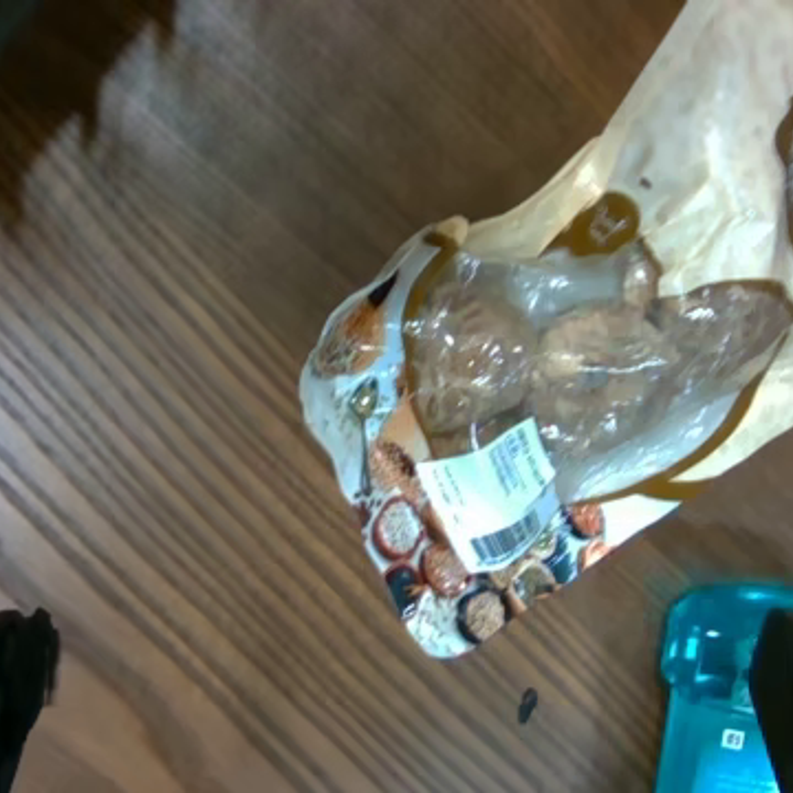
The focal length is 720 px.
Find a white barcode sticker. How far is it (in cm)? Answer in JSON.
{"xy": [487, 485], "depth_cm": 21.5}
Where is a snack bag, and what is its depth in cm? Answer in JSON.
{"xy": [584, 342], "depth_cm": 20.8}
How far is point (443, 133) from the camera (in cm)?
22.9
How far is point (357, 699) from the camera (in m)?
0.248
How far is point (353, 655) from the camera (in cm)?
24.6
